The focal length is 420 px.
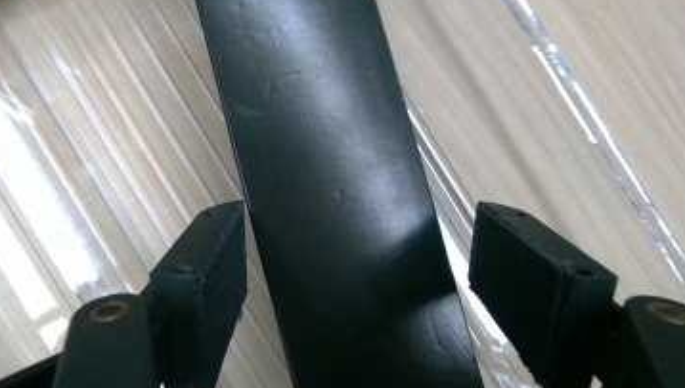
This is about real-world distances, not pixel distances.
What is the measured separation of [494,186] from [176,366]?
0.15 m

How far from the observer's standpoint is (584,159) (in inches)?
7.57

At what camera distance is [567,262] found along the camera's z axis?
73 millimetres

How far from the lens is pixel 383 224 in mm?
96

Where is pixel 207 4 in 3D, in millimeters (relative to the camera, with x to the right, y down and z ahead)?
(-32, -44, 97)

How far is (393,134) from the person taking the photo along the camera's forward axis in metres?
0.10

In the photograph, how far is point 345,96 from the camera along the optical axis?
0.322 ft

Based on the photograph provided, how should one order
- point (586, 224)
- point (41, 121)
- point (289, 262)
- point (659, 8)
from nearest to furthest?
point (289, 262), point (41, 121), point (586, 224), point (659, 8)

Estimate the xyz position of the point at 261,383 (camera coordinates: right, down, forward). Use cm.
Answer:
(-3.1, 7.2, 15.3)

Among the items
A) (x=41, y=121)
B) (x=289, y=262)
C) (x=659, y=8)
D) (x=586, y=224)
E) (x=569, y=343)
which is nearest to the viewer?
(x=569, y=343)

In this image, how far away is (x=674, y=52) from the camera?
21.0 cm

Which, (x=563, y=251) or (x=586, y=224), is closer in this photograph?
(x=563, y=251)

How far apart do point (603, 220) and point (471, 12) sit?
0.11 meters

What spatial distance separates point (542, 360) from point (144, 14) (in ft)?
0.58

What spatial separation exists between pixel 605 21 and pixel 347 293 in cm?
19.7

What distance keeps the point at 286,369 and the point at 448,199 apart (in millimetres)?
95

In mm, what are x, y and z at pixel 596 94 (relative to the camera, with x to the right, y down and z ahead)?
(117, -46, 198)

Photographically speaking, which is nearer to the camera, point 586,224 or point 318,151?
point 318,151

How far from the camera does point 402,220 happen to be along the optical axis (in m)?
0.10

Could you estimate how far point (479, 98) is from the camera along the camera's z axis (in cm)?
18.7

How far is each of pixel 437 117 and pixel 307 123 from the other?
0.10 meters

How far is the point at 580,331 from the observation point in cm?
7.1

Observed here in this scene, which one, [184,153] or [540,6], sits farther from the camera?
[540,6]
